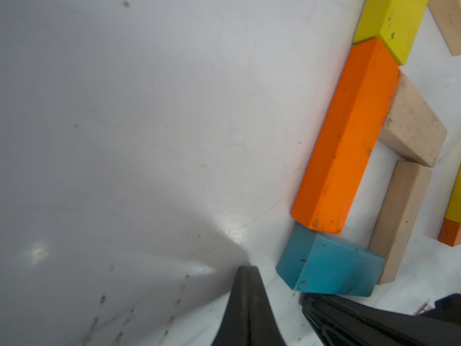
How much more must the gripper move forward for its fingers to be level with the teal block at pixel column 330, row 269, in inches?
roughly 0.4in
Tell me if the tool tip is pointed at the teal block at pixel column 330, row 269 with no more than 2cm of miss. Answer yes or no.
no
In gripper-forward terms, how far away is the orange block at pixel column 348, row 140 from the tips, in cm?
roughly 2.5cm
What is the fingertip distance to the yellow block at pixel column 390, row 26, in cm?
roughly 12.9cm
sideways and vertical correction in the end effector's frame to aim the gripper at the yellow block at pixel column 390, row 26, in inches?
2.6in right, 4.0in up
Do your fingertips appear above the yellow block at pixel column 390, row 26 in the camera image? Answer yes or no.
no
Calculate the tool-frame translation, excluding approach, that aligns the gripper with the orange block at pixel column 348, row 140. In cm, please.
4.7cm right, 5.8cm up
